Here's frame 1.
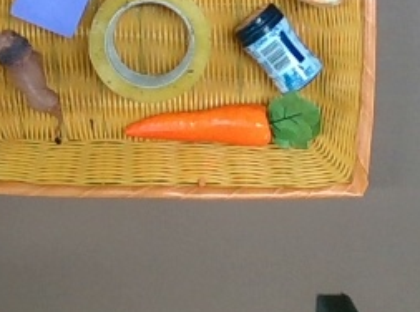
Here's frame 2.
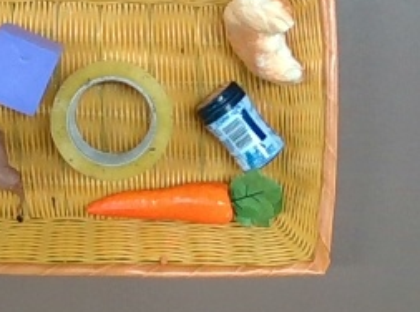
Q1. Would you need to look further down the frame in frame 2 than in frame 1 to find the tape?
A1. Yes.

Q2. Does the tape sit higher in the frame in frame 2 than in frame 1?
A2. No.

